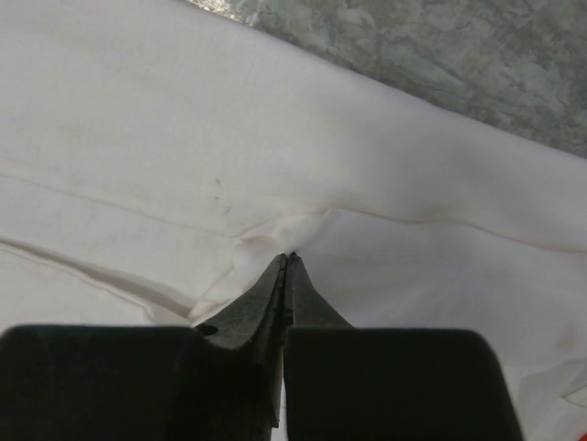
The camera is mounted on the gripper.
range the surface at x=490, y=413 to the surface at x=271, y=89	141 mm
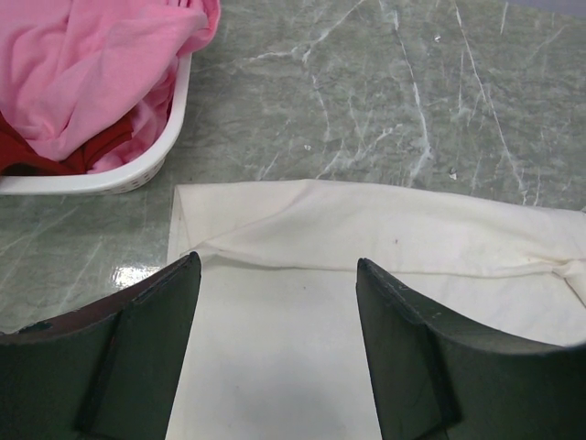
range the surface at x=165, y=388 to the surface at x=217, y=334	215 mm
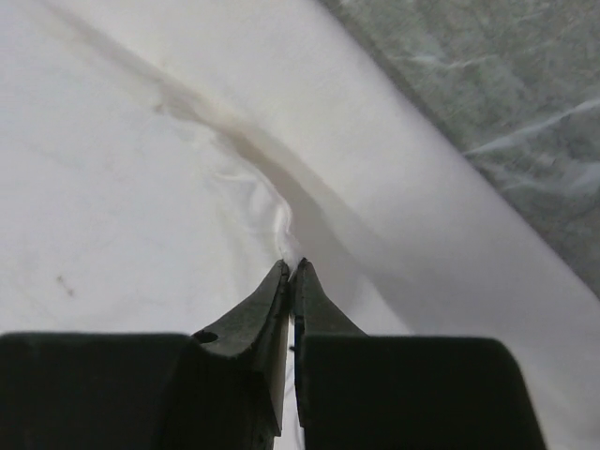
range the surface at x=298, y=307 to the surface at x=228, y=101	101 mm
